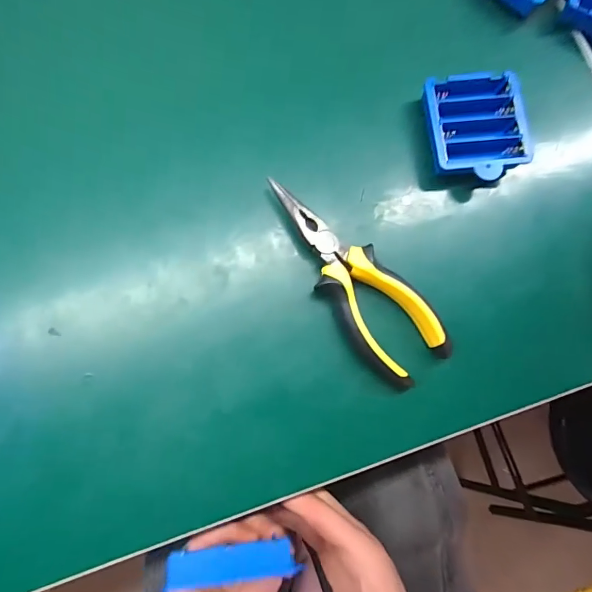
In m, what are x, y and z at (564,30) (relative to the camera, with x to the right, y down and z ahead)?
(0.205, -0.206, 0.332)

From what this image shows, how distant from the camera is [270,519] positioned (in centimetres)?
26.5

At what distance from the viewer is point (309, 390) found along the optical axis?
10.26 inches

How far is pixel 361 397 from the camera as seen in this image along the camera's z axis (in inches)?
10.33

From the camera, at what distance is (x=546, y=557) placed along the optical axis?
1.329 meters

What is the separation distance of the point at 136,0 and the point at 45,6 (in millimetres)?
83

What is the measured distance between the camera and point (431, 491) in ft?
1.332

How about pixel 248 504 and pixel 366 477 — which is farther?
pixel 366 477

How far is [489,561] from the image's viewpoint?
1421 millimetres

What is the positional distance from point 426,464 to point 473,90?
1.102 ft

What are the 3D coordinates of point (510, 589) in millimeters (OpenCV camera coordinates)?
(688, 960, 1390)

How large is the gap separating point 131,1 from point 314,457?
0.441 m

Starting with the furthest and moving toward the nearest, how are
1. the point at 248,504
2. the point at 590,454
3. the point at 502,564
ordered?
the point at 502,564 → the point at 590,454 → the point at 248,504

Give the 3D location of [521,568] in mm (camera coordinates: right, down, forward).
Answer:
(715, 880, 1379)

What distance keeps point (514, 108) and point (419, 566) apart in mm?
386

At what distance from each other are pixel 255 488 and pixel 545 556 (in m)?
1.508

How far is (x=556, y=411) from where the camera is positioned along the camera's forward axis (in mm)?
710

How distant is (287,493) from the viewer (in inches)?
9.75

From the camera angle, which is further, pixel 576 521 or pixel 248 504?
pixel 576 521

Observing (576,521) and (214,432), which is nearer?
(214,432)

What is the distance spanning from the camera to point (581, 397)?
64.3 centimetres

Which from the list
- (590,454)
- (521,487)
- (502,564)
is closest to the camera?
(590,454)

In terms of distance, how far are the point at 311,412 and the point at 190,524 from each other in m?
0.098
